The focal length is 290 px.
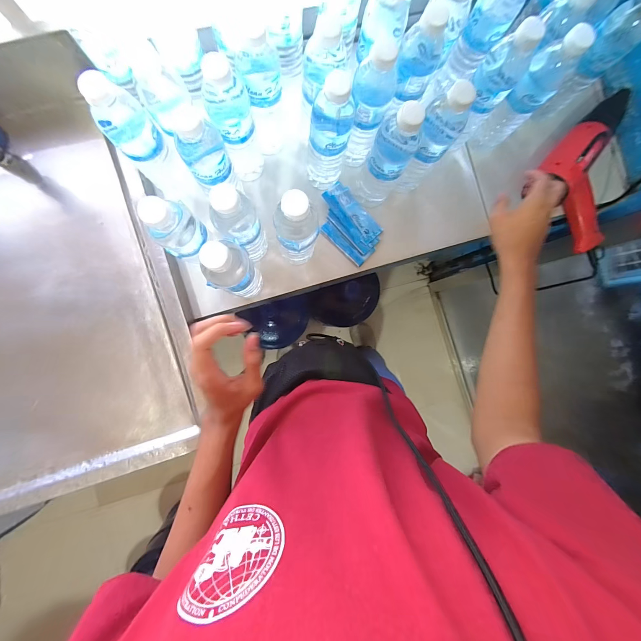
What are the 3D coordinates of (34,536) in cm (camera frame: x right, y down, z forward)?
(-117.2, 88.3, 120.5)

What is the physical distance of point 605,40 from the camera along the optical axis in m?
0.44

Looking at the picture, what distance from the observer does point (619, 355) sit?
1587 mm

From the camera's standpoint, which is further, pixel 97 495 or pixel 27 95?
pixel 97 495

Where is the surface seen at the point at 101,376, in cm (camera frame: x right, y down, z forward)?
(-35.5, 8.9, 47.4)

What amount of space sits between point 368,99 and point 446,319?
112.7cm

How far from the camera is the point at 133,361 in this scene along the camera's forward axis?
18.91 inches

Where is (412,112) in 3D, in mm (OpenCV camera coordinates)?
(108, -243, 341)

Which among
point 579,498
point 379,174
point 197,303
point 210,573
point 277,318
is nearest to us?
point 210,573

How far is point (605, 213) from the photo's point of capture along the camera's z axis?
0.63 meters

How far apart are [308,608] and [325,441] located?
0.16 metres

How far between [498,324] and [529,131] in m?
0.45

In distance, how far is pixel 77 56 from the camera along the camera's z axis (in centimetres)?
39.7

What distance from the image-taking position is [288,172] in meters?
0.53

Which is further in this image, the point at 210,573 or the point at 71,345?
the point at 71,345

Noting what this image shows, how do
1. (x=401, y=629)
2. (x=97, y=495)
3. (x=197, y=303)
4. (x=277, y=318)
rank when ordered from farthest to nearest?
(x=97, y=495) → (x=277, y=318) → (x=197, y=303) → (x=401, y=629)

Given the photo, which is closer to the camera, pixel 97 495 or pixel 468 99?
pixel 468 99

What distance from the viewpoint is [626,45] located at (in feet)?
1.39

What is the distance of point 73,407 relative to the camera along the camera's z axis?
0.47m

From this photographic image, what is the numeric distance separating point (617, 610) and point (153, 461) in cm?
53.1

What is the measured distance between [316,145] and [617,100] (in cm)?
59.9

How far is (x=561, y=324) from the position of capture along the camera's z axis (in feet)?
4.90

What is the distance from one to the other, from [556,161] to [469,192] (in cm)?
14.1
